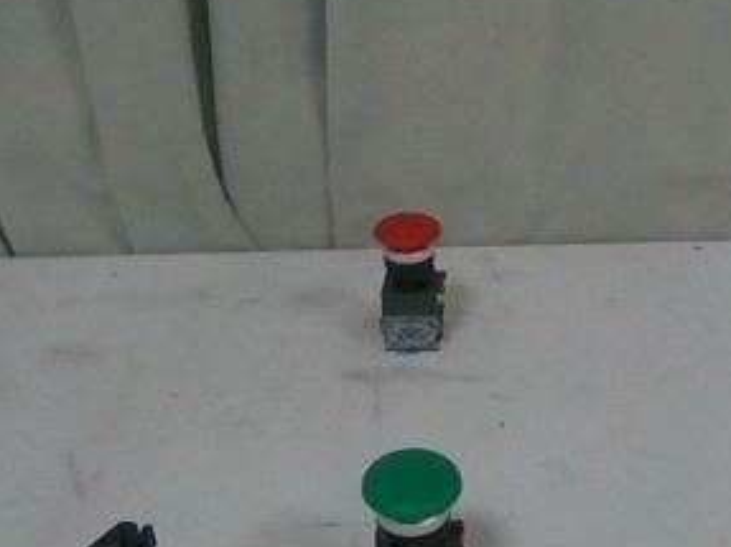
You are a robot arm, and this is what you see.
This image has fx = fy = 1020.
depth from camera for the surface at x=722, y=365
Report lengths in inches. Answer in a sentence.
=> Seen from the camera, the surface at x=722, y=365 lies at a depth of 22.0 in.
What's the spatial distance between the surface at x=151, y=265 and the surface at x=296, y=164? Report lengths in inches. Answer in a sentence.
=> distance from the surface at x=151, y=265 to the surface at x=296, y=164 is roughly 5.1 in
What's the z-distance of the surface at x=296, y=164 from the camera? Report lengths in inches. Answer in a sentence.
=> The range from the camera to the surface at x=296, y=164 is 26.1 in.
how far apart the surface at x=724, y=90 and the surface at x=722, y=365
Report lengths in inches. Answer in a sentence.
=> From the surface at x=724, y=90 to the surface at x=722, y=365 it is 6.8 in.
